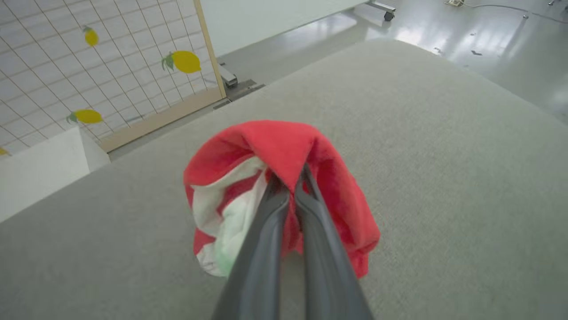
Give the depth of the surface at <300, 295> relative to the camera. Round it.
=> about 19 cm
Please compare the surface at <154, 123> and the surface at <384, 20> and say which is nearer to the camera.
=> the surface at <154, 123>
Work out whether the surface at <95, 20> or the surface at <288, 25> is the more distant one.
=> the surface at <288, 25>
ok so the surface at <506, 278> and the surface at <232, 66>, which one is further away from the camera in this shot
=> the surface at <232, 66>
